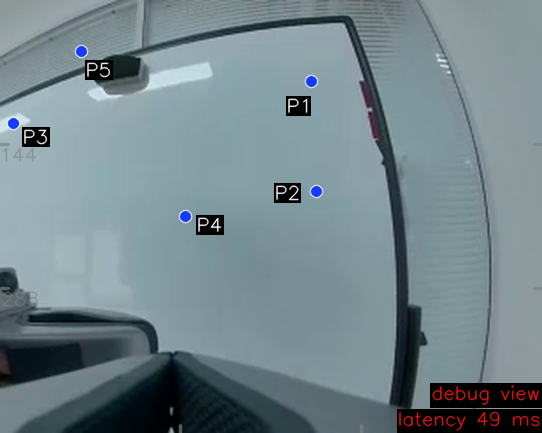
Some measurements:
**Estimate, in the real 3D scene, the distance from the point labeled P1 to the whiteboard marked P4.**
36.7 cm

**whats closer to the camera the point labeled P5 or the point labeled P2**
The point labeled P2

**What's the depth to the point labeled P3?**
49.3 cm

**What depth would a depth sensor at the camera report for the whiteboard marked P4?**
48.0 cm

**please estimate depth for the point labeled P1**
52.3 cm

